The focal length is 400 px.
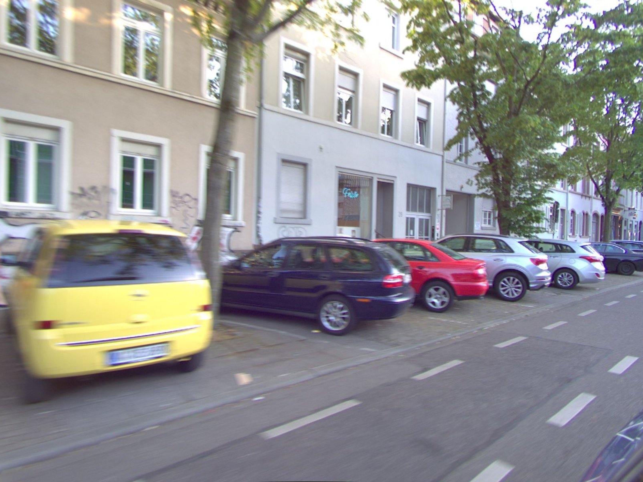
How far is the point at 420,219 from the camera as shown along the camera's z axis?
1796 cm

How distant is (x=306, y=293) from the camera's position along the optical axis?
252 inches

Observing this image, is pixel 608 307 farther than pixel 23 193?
Yes

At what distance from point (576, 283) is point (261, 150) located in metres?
10.2

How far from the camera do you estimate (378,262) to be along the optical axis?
6098 millimetres

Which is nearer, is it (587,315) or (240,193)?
(587,315)

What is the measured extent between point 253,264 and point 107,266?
351 cm

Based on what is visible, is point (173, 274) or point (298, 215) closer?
point (173, 274)

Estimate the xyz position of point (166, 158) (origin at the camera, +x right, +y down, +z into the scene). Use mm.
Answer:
(-3893, -2008, 9916)

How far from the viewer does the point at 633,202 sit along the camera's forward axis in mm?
43229

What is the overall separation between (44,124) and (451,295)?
9092 millimetres

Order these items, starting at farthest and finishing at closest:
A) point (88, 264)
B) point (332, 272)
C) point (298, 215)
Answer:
1. point (298, 215)
2. point (332, 272)
3. point (88, 264)

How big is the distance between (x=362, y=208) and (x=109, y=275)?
1287 centimetres

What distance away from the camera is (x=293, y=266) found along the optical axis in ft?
21.6

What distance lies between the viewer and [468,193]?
2093 centimetres

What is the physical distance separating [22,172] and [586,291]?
583 inches

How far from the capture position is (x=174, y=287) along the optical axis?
386 centimetres

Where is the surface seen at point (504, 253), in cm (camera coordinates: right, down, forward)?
(484, 32, 1071)

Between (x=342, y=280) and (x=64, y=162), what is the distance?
6.66 meters

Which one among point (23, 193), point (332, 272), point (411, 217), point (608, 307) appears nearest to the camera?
point (332, 272)

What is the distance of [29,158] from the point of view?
8142 mm

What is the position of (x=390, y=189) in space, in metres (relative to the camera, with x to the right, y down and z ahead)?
(2.81, -2.02, 16.31)

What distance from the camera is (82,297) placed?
3374 millimetres
